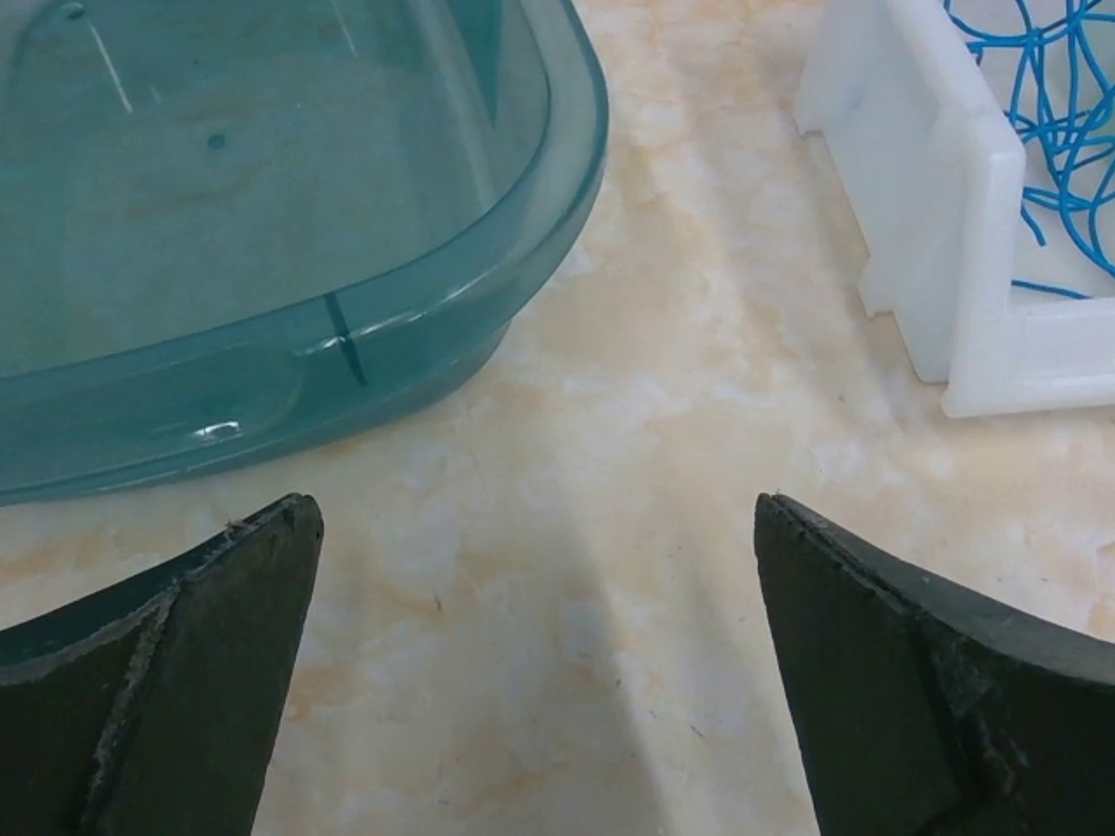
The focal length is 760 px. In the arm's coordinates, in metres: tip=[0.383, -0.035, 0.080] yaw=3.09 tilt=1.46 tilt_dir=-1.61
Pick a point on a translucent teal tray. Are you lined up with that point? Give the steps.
Translucent teal tray: pixel (131, 229)
Spot straight below the gripper: (550, 622)
Gap right in the picture ≈ -0.158 m
Gap up in the picture ≈ 0.150 m
Picture right, in the arm's axes = (cos(yaw), sin(yaw)) = (cos(3.09), sin(3.09)) = (-0.999, 0.052)
Picture up, in the arm's axes = (-sin(yaw), cos(yaw)) = (-0.052, -0.999)
Move = gap right × picture right + gap up × picture up = -0.158 × (-0.999, 0.052) + 0.150 × (-0.052, -0.999) = (0.150, -0.158) m
New position = tip + move = (0.383, -0.035) + (0.150, -0.158) = (0.533, -0.193) m
Distance to move = √(0.150² + (-0.158)²) = 0.218 m
Lined up (within 0.02 m)? 0.218 ≥ 0.02, so no
